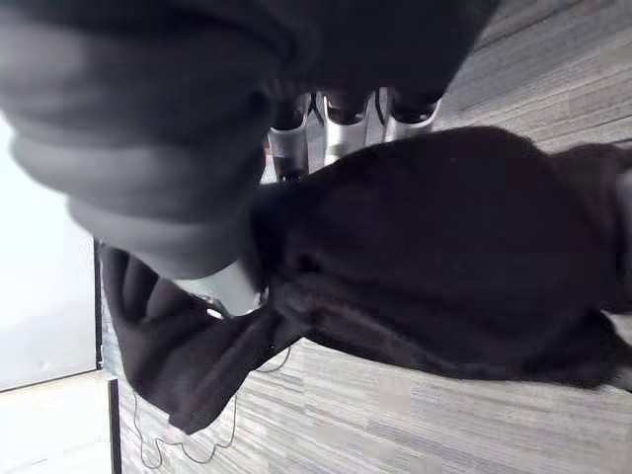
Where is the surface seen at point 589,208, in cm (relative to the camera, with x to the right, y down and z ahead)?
(11.2, -1.7, 12.1)

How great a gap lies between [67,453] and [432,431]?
6.672 ft

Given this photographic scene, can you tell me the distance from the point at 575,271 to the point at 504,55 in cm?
56.8

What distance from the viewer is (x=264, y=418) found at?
36.18 inches

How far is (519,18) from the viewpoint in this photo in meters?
0.51

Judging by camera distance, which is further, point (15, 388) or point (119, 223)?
point (15, 388)

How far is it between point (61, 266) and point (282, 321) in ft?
7.99

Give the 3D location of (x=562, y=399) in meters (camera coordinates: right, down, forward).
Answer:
(0.386, 0.217, 0.459)

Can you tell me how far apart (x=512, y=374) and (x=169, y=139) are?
0.16 m

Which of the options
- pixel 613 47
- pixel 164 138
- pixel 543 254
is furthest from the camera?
pixel 613 47

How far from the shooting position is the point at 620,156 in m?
0.11

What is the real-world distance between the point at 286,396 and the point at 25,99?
906 millimetres

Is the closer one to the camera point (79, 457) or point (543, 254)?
point (543, 254)

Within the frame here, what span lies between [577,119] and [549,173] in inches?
19.31

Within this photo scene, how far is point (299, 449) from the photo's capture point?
2.715 ft

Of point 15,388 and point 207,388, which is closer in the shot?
point 207,388

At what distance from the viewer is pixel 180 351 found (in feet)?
0.53

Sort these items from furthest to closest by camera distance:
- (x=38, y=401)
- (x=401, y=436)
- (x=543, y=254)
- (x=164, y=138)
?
(x=38, y=401)
(x=401, y=436)
(x=543, y=254)
(x=164, y=138)

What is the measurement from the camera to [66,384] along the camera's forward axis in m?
1.83

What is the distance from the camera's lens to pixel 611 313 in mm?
137

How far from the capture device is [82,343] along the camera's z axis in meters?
2.08

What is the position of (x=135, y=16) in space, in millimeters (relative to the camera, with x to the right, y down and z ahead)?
(-31, -44, 59)

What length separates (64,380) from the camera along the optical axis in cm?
191.0
